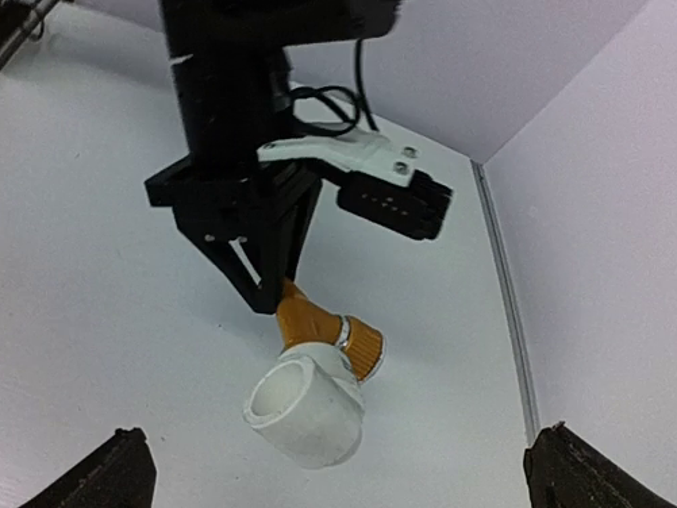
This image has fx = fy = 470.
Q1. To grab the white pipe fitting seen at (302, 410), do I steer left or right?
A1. Pretty sure it's left.

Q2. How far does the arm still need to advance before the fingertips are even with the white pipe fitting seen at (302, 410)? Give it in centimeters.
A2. About 5.5 cm along the axis.

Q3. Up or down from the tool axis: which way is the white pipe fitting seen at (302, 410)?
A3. It's down.

